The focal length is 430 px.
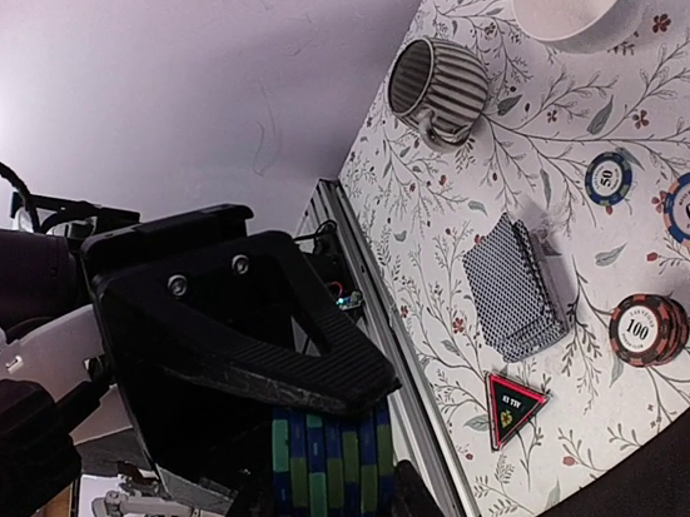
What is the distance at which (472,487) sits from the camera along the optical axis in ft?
1.05

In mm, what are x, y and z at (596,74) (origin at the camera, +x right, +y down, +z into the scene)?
(199, -144, 275)

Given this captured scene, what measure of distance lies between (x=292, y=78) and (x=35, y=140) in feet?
1.50

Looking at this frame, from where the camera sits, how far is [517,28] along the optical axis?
36.1 centimetres

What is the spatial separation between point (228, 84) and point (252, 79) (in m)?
0.04

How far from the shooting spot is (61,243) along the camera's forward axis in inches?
6.66

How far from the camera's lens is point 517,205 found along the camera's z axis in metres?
0.34

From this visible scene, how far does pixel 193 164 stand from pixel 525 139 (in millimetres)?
554

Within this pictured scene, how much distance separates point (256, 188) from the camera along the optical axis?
761mm

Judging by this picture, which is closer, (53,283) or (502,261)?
(53,283)

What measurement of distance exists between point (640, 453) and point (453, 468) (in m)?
0.18

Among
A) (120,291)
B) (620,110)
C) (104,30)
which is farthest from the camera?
(104,30)

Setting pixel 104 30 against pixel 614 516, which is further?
pixel 104 30

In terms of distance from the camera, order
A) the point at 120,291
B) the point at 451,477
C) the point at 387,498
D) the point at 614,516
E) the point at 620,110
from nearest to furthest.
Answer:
the point at 387,498 → the point at 120,291 → the point at 614,516 → the point at 620,110 → the point at 451,477

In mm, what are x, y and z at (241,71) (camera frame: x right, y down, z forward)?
(-162, -295, 617)

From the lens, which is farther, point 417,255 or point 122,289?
point 417,255

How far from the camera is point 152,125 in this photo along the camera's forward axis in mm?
633

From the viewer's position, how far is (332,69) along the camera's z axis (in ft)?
2.13

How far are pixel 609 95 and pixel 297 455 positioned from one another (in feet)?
1.06

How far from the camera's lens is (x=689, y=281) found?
198 millimetres

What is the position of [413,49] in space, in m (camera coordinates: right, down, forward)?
(0.071, -0.212, 0.396)

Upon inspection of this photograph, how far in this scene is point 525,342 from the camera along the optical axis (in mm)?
294

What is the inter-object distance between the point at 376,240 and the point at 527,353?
11.34 inches
